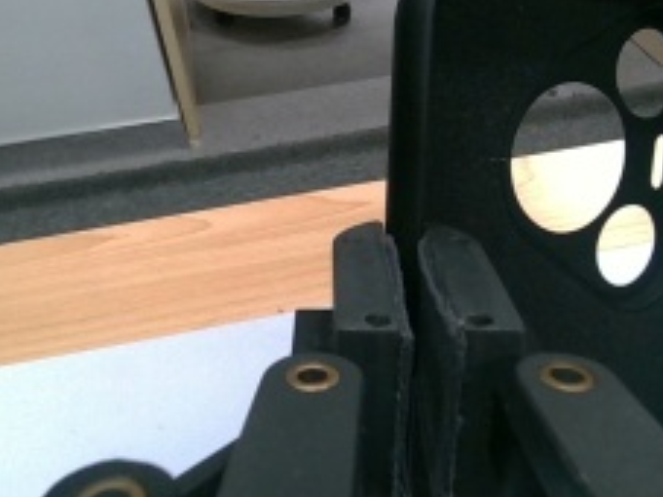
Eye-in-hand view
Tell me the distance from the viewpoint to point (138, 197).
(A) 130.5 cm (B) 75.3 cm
(A)
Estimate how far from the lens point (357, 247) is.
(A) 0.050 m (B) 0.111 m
(B)
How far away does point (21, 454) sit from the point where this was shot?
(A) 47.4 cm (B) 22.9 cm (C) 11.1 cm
(B)
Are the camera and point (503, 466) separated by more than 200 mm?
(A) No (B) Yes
(A)
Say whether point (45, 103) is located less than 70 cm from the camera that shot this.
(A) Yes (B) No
(B)
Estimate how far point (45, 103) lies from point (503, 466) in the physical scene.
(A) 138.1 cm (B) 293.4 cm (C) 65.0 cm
(A)
